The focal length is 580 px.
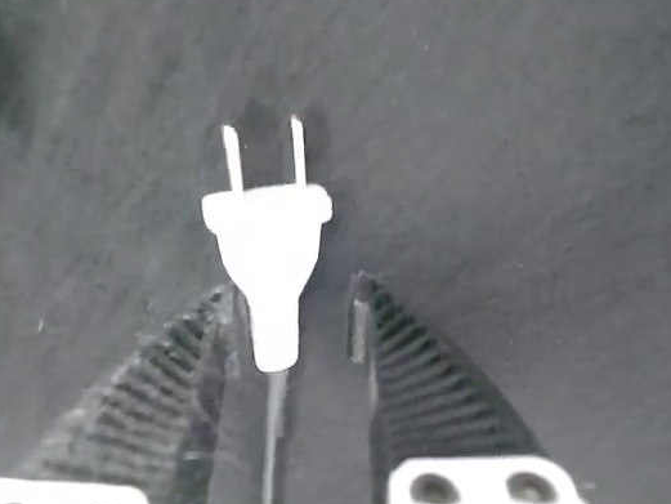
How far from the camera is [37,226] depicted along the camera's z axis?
0.117 meters

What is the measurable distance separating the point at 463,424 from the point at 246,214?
51 millimetres

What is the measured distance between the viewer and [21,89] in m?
0.106

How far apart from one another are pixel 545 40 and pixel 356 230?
0.169ft

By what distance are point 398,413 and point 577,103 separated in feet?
0.234

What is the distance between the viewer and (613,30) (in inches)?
4.44

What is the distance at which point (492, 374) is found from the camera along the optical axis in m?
0.144

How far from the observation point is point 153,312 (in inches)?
5.03

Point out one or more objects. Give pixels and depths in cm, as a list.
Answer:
- white two-prong plug (269, 236): 10.9 cm

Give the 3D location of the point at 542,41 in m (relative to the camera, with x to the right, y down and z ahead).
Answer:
(0.039, -0.040, 0.112)

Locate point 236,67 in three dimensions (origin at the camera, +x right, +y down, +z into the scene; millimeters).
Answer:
(-19, -35, 108)

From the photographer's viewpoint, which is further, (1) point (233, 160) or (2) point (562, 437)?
(2) point (562, 437)

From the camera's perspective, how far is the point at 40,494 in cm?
7.3

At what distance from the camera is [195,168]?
11.5cm

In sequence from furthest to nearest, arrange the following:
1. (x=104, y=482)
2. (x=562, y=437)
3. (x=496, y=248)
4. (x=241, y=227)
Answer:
(x=562, y=437) > (x=496, y=248) > (x=241, y=227) > (x=104, y=482)

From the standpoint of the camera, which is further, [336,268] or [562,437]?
[562,437]

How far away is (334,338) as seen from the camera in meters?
0.135

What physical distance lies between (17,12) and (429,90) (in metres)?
0.077
